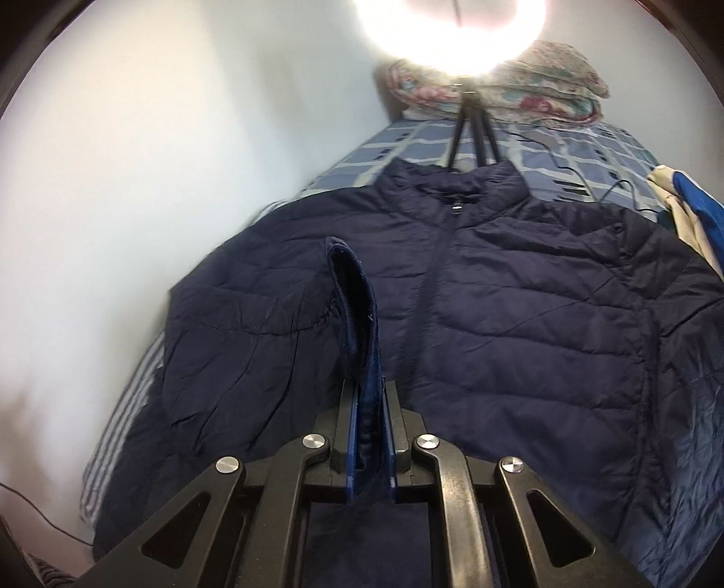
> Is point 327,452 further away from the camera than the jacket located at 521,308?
Nope
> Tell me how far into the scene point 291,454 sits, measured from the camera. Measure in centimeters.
6.6 centimetres
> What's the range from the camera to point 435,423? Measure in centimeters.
16.5 centimetres
